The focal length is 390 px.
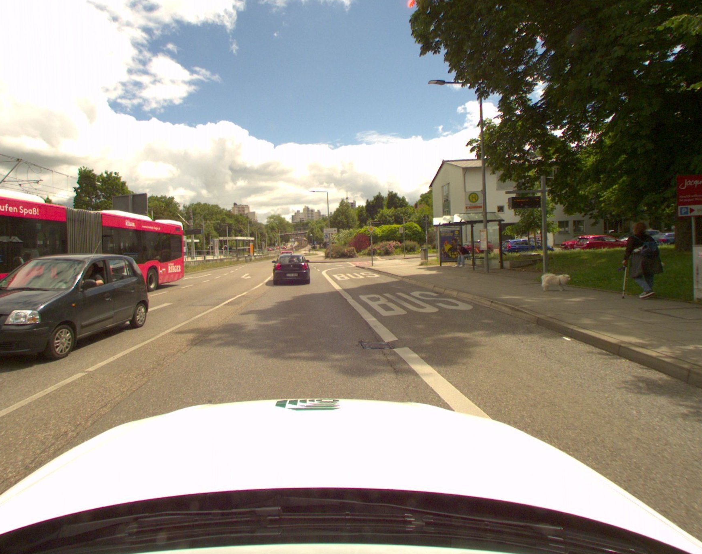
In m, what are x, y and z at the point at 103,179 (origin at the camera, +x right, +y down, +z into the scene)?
(-34.91, -13.46, 50.30)

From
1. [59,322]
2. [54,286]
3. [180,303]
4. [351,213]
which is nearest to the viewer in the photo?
[59,322]

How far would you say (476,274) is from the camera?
16.4 metres

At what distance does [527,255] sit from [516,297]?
1135 centimetres

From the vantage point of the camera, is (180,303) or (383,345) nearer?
(383,345)

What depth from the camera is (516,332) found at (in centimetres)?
703

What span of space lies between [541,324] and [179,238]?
1531cm

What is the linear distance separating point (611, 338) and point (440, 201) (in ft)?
201

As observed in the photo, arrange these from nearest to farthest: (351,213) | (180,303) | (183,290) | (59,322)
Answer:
1. (59,322)
2. (180,303)
3. (183,290)
4. (351,213)

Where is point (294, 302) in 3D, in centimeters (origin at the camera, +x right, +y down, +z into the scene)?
(-170, 72, 1137)

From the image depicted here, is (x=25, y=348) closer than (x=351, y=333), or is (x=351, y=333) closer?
(x=25, y=348)

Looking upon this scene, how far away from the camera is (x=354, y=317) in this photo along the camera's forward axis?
9.05m

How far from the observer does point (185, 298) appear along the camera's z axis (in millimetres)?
12485

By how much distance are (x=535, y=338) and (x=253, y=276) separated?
19.1 meters

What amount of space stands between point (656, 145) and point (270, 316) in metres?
15.3

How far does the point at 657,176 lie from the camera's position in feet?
49.5

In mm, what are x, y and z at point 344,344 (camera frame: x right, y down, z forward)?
(-153, 1081, 6473)

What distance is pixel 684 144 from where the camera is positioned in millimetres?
14877

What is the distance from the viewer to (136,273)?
756 centimetres

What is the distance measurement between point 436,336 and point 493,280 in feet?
24.3

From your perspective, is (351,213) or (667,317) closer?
(667,317)

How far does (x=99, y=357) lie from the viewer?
18.2 ft

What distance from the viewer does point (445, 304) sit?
10.3 m
